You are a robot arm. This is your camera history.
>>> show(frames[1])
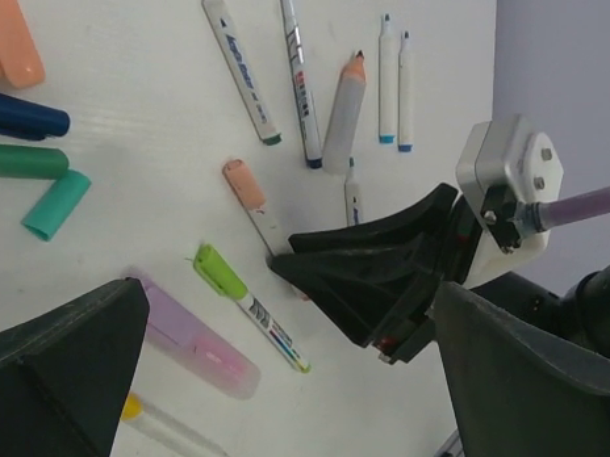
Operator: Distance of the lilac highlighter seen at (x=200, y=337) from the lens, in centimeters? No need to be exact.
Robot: 27cm.
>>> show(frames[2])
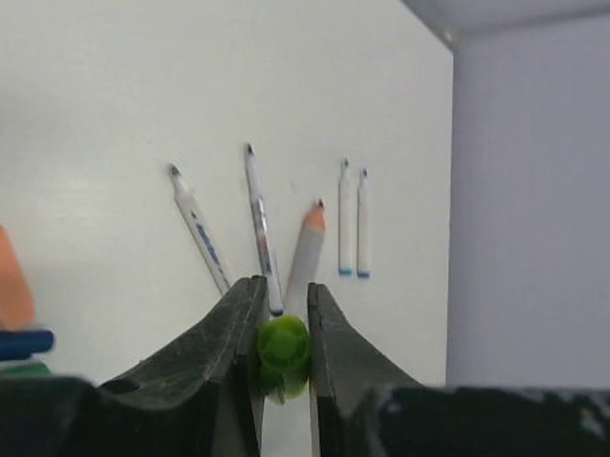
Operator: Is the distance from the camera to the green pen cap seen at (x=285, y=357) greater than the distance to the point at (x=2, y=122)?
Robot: no
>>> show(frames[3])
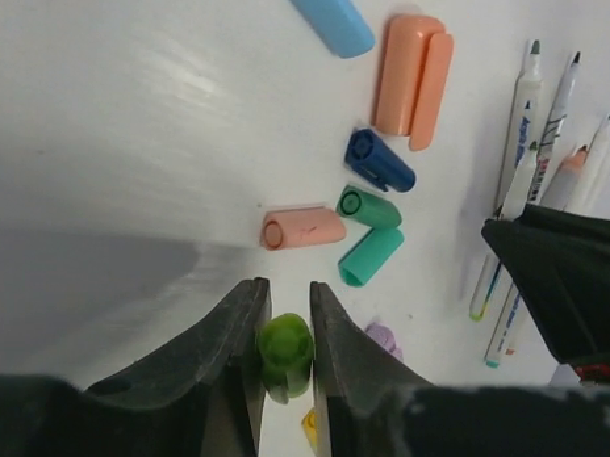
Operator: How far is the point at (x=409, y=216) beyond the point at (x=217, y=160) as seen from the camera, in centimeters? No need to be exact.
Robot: Something like 10cm.
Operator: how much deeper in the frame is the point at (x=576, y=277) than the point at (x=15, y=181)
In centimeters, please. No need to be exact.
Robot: Something like 14cm.
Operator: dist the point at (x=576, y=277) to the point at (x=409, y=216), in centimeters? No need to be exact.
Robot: Just about 8cm.
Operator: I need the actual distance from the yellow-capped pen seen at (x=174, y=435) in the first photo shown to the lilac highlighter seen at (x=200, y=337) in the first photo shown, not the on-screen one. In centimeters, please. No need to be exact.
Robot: ~5cm
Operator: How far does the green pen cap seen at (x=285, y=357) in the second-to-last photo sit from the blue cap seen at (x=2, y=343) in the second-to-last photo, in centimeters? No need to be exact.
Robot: Best guess: 16cm.
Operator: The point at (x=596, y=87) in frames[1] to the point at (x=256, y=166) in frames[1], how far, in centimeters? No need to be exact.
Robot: 60cm
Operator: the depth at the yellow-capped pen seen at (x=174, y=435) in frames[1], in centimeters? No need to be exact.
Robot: I'd estimate 27cm.
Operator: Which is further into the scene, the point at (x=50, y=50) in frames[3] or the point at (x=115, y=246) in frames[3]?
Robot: The point at (x=115, y=246) in frames[3] is more distant.
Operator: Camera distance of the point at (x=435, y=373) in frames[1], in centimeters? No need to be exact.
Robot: Close to 62cm.
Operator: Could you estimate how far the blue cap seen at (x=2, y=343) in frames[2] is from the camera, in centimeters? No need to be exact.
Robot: Maybe 22cm.
